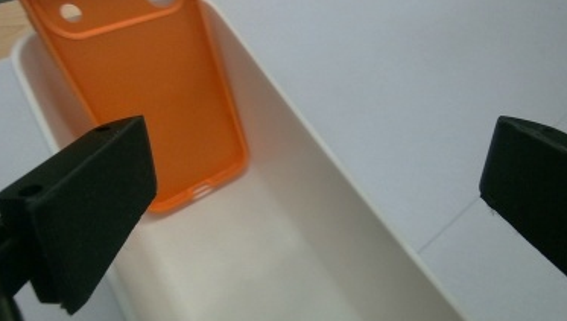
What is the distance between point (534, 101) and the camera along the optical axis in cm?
30.9

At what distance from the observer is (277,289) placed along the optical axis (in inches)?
7.79

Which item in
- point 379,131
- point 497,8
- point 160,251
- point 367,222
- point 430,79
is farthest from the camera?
point 497,8

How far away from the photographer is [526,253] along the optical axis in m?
0.230

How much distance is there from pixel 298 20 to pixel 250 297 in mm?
257

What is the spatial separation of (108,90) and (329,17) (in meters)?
0.238

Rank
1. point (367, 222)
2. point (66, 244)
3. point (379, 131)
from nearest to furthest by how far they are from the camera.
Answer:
point (66, 244)
point (367, 222)
point (379, 131)

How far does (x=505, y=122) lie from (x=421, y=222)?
0.567ft

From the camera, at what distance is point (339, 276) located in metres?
0.198

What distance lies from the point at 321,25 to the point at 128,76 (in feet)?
0.696

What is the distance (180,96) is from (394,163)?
0.538ft

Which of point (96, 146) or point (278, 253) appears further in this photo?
point (278, 253)

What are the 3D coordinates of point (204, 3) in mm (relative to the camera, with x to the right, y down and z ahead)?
(-44, -87, 182)

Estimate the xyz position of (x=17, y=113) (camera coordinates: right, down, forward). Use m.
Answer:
(-0.189, -0.034, 0.238)

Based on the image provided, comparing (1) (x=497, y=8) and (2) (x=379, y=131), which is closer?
(2) (x=379, y=131)

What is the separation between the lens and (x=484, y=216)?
24.1 cm

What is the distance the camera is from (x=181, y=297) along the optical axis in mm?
190

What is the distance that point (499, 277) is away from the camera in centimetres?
21.9

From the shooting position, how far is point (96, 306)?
18.5cm

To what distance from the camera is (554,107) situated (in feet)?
1.011

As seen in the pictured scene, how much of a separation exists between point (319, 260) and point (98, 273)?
0.158 m

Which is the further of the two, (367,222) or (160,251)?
(160,251)

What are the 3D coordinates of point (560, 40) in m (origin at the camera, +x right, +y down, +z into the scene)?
(0.321, -0.139, 0.365)
